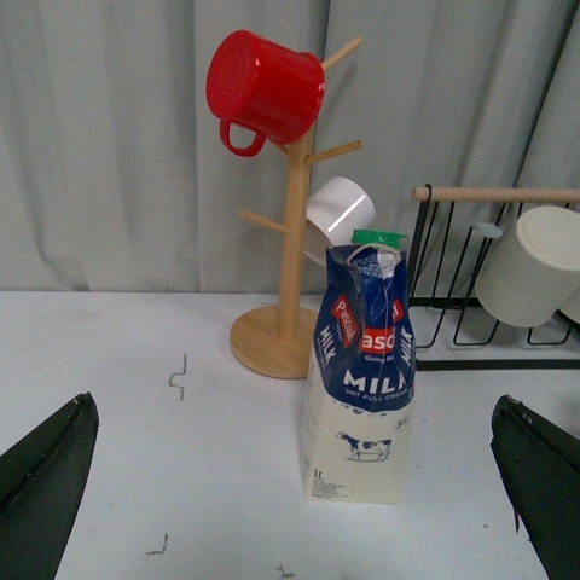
In a re-render with exponential distance fog, which would show weaker contrast, the cup or the wooden mug tree?
A. the wooden mug tree B. the cup
A.
Treated as a south-up map, would the cup lie to the north of the wooden mug tree?
A. no B. yes
A.
If the photo were read like a map with north at the top, which of the cup or the wooden mug tree would be further north?
A. the wooden mug tree B. the cup
B.
